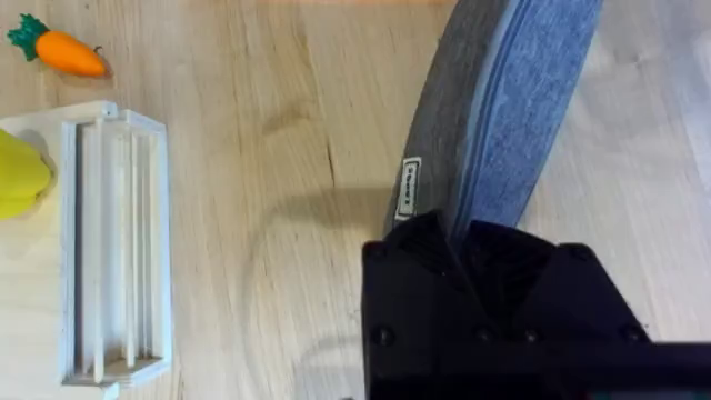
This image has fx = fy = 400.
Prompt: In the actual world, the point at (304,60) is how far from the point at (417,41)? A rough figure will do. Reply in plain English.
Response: The Euclidean distance from the point at (304,60) to the point at (417,41) measures 8 centimetres.

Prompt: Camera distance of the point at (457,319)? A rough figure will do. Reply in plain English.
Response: From the viewpoint of this photo, the point at (457,319) is 12 centimetres away.

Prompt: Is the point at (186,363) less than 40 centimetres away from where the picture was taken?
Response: Yep

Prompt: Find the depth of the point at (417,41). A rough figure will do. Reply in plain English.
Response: The distance from the camera to the point at (417,41) is 29 centimetres.

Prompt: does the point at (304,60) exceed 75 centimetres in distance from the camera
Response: Nope

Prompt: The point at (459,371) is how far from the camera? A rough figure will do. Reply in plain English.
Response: In this image, the depth of the point at (459,371) is roughly 10 centimetres.

